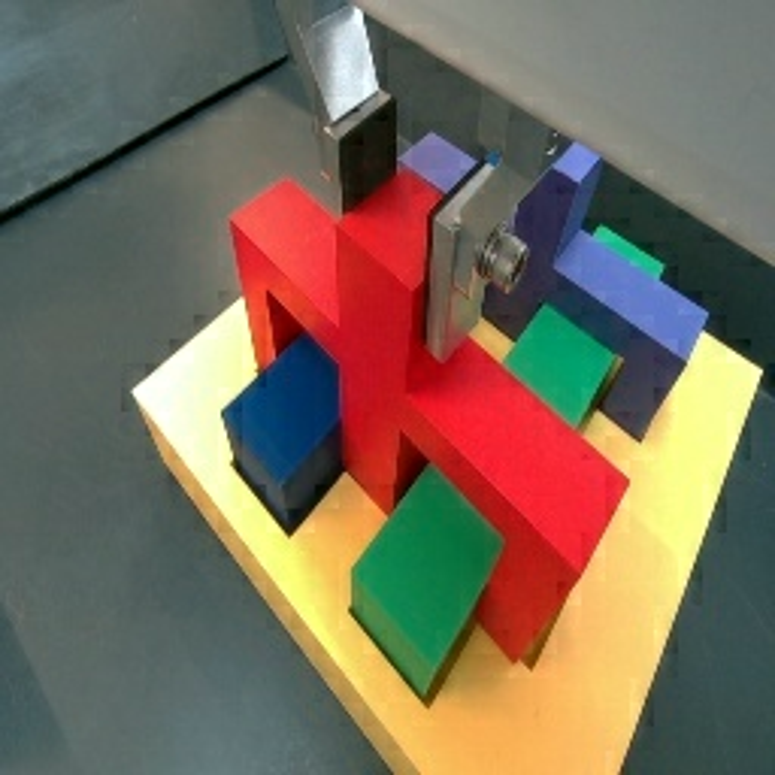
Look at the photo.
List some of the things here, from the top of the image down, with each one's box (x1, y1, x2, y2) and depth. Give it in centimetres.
1. purple block: [400, 133, 475, 194]; 25.9 cm
2. purple block: [484, 142, 602, 339]; 20.2 cm
3. blue block: [484, 142, 708, 439]; 19.9 cm
4. green block: [593, 227, 666, 279]; 24.3 cm
5. purple block: [551, 233, 708, 439]; 19.9 cm
6. yellow wooden board: [133, 303, 760, 775]; 16.8 cm
7. green block: [503, 306, 615, 427]; 20.9 cm
8. blue block: [221, 336, 342, 533]; 18.5 cm
9. green block: [351, 466, 503, 699]; 15.6 cm

